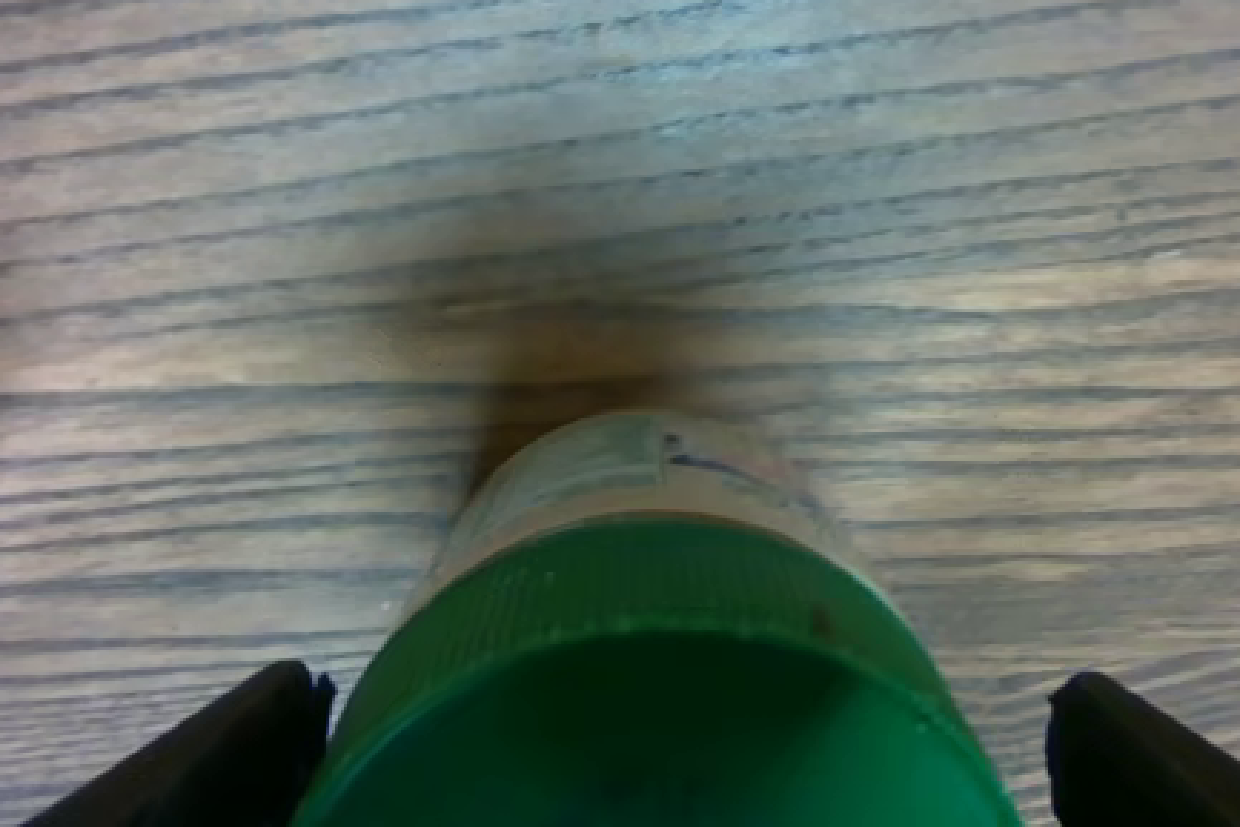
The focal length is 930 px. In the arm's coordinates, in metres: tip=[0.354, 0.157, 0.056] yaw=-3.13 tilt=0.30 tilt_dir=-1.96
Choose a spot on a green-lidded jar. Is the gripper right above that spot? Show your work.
Green-lidded jar: at (654, 719)
Where the gripper would land: (711, 716)
Offset right in the image ≈ -0.007 m
Offset up in the image ≈ 0.013 m
Image right, in the arm's axes = (cos(yaw), sin(yaw)) = (cos(-3.13), sin(-3.13)) = (-1.000, -0.012)
Image up, in the arm's axes = (-sin(yaw), cos(yaw)) = (0.012, -1.000)
Move = offset right · image right + offset up · image up = -0.007 · (-1.000, -0.012) + 0.013 · (0.012, -1.000) = (0.007, -0.013) m
New position = tip + move = (0.354, 0.157) + (0.007, -0.013) = (0.361, 0.144) m
Distance to move = √(0.007² + (-0.013)²) = 0.015 m
Lined up (within 0.02 m)? 0.015 < 0.02, so yes
